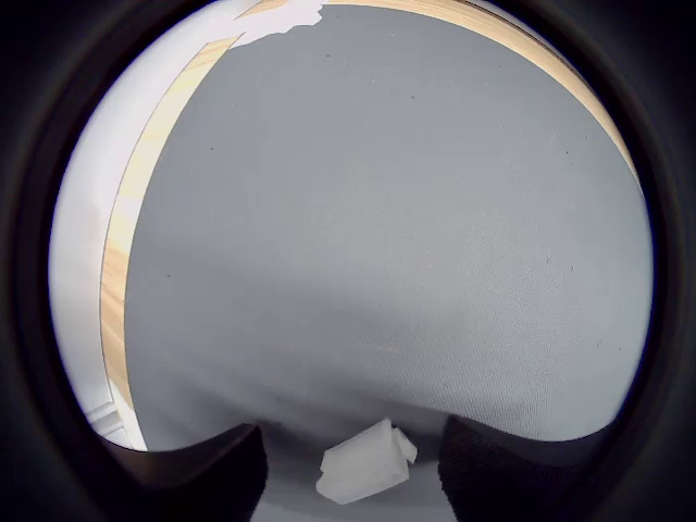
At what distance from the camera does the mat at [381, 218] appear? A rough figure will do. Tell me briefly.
8 centimeters from the camera.
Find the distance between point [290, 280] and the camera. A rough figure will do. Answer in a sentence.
The camera is 8 centimeters from point [290, 280].
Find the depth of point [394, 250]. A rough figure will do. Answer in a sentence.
Its depth is about 8 centimeters.
